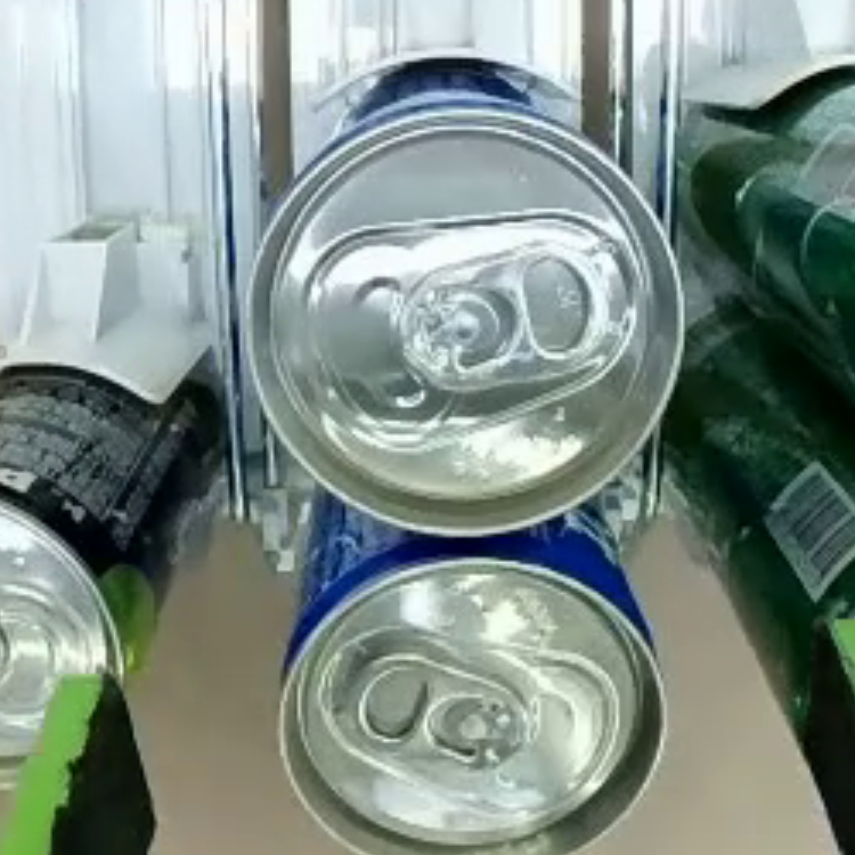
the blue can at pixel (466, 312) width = 5.0 cm
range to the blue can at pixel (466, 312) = 14.0 cm
